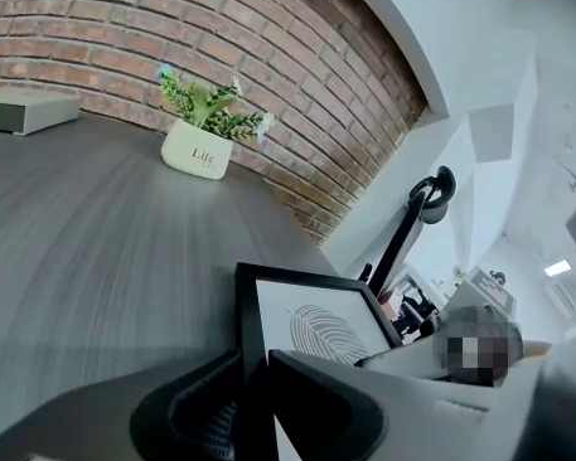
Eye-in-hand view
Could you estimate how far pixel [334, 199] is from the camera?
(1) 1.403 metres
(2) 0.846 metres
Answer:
2
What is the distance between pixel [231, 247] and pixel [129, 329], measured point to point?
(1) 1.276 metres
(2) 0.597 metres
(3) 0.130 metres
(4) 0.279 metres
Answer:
3
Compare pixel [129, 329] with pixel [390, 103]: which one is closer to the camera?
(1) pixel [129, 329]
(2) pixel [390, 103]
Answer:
1
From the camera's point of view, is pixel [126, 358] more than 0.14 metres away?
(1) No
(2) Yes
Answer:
1
